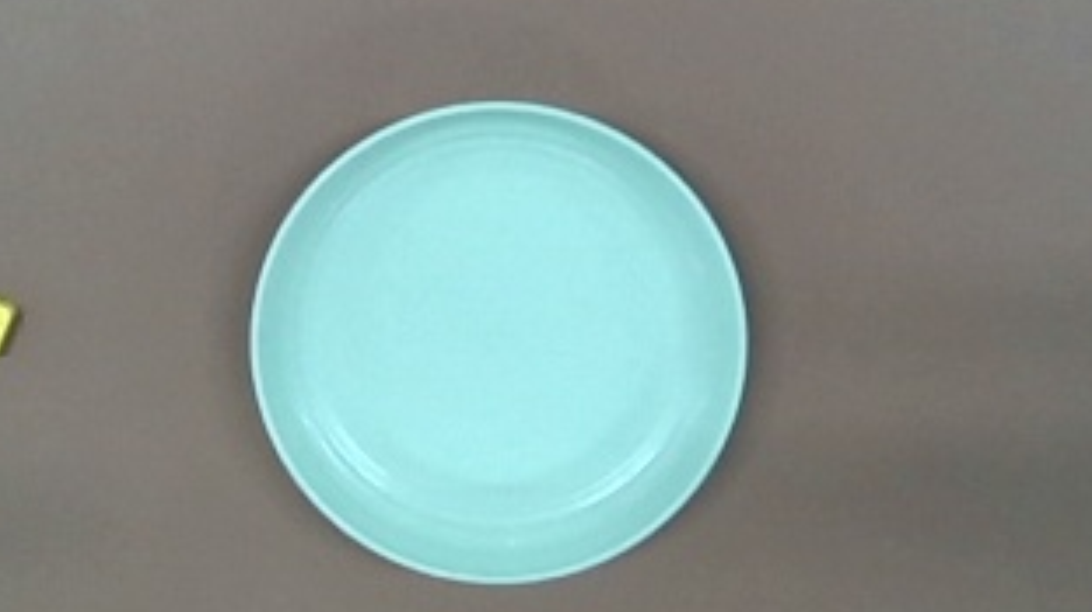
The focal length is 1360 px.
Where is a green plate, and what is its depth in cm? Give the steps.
Location: (498, 309)
Opposite edges: (253, 342), (743, 342)
Size in the image = 743 - 253 = 490 px
Physical size ≈ 19.7 cm
Depth = focal length × physical size / size in the image = 1360 × 19.7 / 490 = 54.7 cm
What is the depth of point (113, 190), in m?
0.56
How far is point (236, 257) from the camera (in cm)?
56.6
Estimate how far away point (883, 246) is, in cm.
55.9
